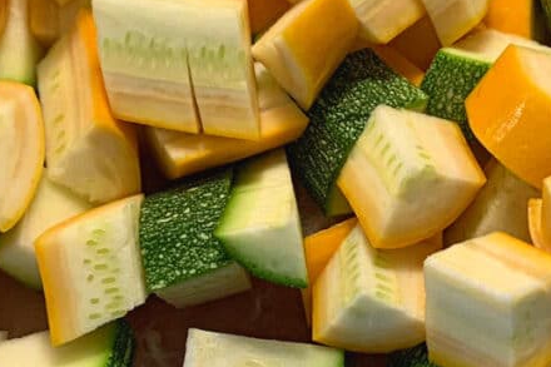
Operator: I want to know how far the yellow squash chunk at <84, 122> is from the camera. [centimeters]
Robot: 35.3 centimeters
